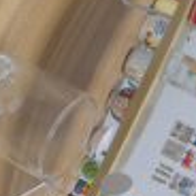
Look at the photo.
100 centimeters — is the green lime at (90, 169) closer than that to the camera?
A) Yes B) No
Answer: A
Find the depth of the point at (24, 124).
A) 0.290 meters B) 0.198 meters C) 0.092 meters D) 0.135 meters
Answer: C
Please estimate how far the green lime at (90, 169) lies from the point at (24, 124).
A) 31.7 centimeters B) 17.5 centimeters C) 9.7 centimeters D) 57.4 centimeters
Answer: D
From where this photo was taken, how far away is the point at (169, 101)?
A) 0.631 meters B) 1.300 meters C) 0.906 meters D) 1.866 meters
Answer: D
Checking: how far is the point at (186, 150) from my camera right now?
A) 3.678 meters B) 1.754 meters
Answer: B
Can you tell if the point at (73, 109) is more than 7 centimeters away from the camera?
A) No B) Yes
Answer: B
